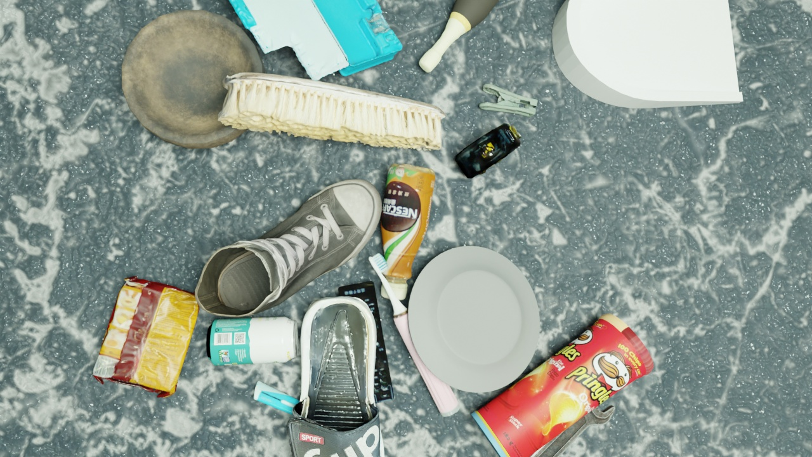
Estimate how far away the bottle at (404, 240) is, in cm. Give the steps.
Edge pixels: (421, 167), (398, 299)
Physical size across the line of sight ≈ 16.7 cm
Size in the image = √((421 − 398)² + (299 − 167)²) = 134 px
Focal length ≈ 580 px
Distance from the camera = focal length × physical size ÷ size in the image = 580 × 16.7 ÷ 134 = 72.3 cm
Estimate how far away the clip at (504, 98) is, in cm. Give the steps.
Edge pixels: (482, 90), (537, 100)
Physical size across the line of sight ≈ 7.3 cm
Size in the image = √((537 − 482)² + (100 − 90)²) = 56 px
Distance from the camera = focal length × physical size ÷ size in the image = 580 × 7.3 ÷ 56 = 75.6 cm
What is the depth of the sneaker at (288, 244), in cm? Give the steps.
Edge pixels: (199, 305), (380, 200)
Physical size across the line of sight ≈ 24.2 cm
Size in the image = √((380 − 199)² + (305 − 200)²) = 209 px
Distance from the camera = focal length × physical size ÷ size in the image = 580 × 24.2 ÷ 209 = 67.2 cm
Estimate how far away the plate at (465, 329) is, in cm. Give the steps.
Edge pixels: (474, 246), (474, 393)
Physical size across the line of sight ≈ 17.9 cm
Size in the image = 393 − 246 = 147 px
Distance from the camera = focal length × physical size ÷ size in the image = 580 × 17.9 ÷ 147 = 70.6 cm
